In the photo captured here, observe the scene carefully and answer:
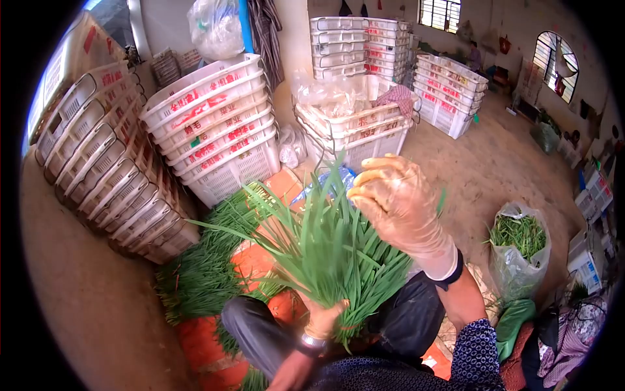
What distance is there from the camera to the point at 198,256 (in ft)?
2.980

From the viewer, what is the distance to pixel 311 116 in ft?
3.386

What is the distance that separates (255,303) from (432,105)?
1.999 metres

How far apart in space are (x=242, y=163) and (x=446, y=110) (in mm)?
1676

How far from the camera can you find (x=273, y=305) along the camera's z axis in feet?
2.731

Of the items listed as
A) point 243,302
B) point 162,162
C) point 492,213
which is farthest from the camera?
point 492,213

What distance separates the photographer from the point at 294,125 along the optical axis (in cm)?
130.7

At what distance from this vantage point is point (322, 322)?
1.225 ft

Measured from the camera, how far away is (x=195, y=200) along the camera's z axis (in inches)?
39.52

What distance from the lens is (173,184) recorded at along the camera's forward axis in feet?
2.693

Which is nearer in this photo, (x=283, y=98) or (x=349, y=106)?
(x=349, y=106)

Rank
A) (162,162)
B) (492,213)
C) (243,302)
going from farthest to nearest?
(492,213) > (162,162) > (243,302)

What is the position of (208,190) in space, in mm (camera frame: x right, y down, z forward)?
(-682, -29, 1024)

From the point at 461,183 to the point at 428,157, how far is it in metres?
0.335

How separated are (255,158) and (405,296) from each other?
3.442 ft

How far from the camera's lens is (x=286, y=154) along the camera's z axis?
49.78 inches

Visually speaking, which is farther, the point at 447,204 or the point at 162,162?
the point at 447,204

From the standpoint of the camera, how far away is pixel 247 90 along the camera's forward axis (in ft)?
2.708

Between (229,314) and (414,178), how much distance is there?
54.6cm

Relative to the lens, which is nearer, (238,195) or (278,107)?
(238,195)

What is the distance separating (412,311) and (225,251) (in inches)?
36.56

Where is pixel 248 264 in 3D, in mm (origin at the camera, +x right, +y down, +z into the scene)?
(-402, 361, 958)

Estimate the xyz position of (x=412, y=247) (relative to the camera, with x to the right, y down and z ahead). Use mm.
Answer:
(108, 64, 226)
